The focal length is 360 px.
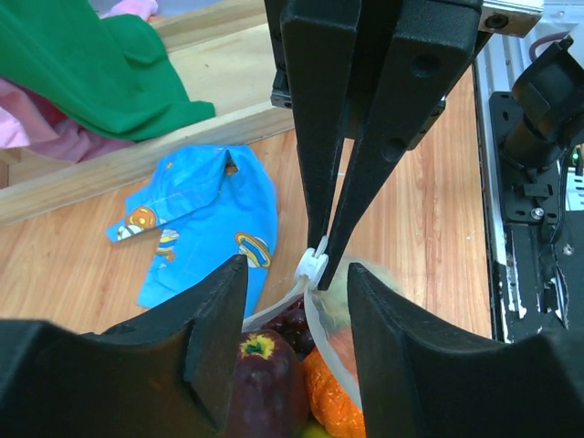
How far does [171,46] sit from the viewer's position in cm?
56.6

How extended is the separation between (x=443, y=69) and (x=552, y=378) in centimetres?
8.6

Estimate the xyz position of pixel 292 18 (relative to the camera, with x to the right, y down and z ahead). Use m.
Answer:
(-0.001, -0.053, 0.093)

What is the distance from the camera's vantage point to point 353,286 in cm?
12.8

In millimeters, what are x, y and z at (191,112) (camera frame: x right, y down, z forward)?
(-139, -143, 465)

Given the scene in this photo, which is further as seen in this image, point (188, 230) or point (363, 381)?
point (188, 230)

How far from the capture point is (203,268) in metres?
0.42

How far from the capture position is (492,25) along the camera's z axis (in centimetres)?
10.3

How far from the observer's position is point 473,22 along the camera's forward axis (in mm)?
90

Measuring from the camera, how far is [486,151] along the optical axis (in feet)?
1.52

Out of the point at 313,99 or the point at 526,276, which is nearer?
the point at 313,99

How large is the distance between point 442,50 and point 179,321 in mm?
93

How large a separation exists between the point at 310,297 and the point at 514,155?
0.39 metres

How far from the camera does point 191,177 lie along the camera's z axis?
0.41 m

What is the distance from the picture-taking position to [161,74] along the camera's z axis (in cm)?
54.5

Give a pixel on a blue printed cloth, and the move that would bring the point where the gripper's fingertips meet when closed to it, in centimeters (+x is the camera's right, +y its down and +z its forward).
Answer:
(196,219), offset (-12.4, -2.2, 29.3)

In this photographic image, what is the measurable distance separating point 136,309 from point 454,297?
14.28 inches
